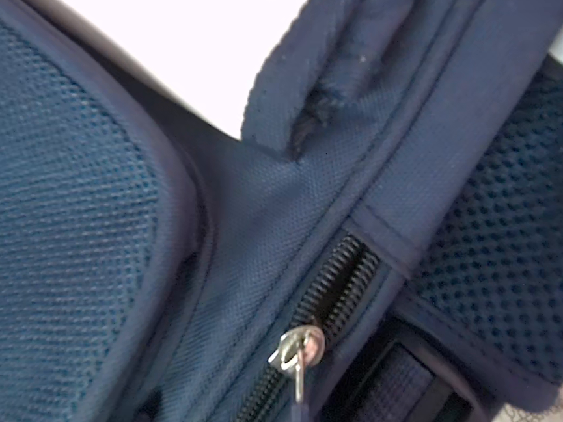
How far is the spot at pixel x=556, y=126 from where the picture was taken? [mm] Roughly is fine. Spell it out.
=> eighty-nine millimetres
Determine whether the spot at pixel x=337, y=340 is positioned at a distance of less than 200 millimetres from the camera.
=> yes
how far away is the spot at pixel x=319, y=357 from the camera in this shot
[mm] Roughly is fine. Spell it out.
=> ninety-seven millimetres
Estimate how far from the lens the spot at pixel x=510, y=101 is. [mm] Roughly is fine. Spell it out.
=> eighty-five millimetres
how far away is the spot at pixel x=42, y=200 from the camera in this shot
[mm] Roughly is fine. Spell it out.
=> one hundred two millimetres
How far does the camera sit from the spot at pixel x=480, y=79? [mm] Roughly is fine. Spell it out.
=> eighty-five millimetres
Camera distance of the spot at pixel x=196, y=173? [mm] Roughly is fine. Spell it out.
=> ninety-seven millimetres
